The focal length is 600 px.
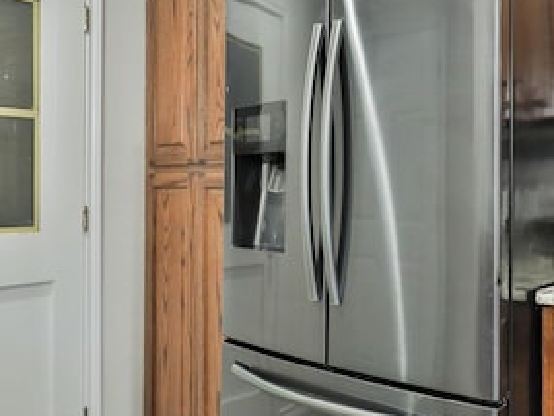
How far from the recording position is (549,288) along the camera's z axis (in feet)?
4.57

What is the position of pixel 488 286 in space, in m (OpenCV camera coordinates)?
(0.45, 0.17, 1.24)

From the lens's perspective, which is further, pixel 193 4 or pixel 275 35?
pixel 193 4

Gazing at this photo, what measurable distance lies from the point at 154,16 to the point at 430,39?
1.61 m

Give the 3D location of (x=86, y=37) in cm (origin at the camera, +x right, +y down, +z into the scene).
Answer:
(-74, -68, 248)

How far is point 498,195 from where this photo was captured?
1.24m

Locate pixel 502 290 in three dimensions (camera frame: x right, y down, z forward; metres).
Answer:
(0.48, 0.18, 1.25)

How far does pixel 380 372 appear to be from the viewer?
4.66 ft

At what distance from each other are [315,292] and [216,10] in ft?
4.15

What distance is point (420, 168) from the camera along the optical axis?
4.42ft

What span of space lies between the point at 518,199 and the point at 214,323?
4.39 ft

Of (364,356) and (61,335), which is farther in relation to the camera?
(61,335)

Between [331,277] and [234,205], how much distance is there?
498 mm

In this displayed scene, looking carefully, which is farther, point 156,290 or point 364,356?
point 156,290

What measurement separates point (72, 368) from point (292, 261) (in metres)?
1.29

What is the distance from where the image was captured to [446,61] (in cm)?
130

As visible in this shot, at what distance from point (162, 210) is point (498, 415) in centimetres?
167

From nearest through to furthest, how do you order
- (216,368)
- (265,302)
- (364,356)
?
(364,356) → (265,302) → (216,368)

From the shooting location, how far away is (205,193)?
2348 mm

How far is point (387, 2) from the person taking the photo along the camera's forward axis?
1.41 meters

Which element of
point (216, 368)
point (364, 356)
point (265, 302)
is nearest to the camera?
point (364, 356)

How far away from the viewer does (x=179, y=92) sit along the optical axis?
2480 mm

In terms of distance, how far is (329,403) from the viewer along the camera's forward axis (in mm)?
1510
